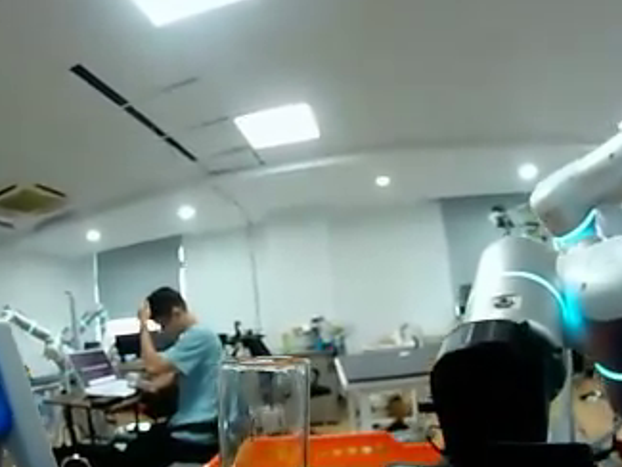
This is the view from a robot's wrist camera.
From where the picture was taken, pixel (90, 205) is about 13.6 ft away.
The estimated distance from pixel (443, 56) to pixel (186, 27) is 5.3 ft.
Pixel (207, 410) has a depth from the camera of 5.3 ft.
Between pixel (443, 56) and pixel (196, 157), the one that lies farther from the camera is pixel (196, 157).
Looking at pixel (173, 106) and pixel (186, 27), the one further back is pixel (173, 106).
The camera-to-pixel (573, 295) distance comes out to 1.0 ft.
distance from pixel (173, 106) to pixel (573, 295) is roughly 9.4 ft
